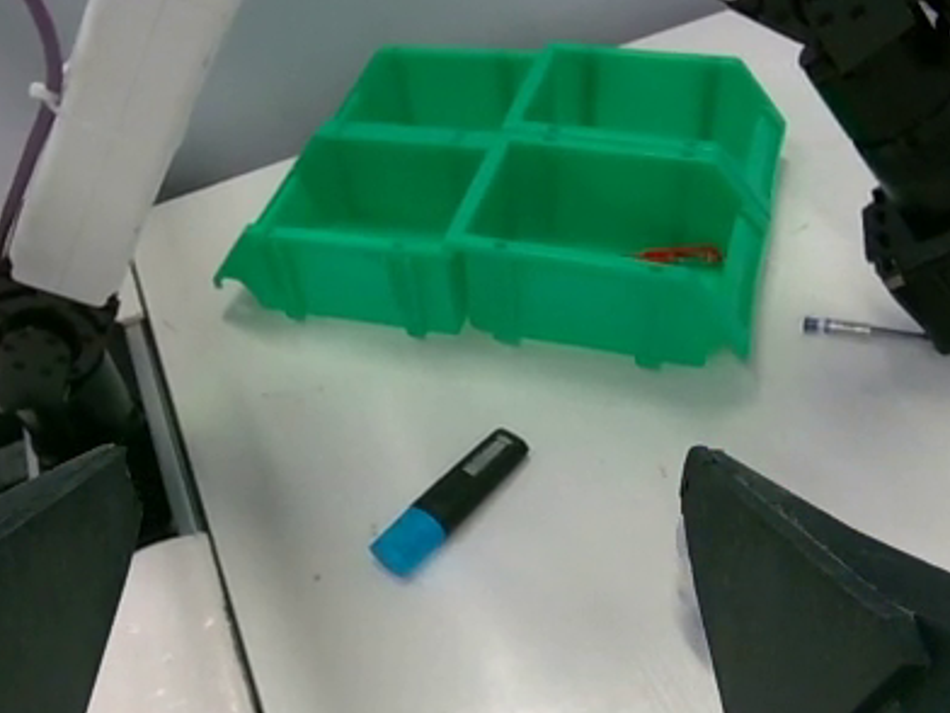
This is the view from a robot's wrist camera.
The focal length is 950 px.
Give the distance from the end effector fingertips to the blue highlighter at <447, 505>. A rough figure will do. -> about 14 in
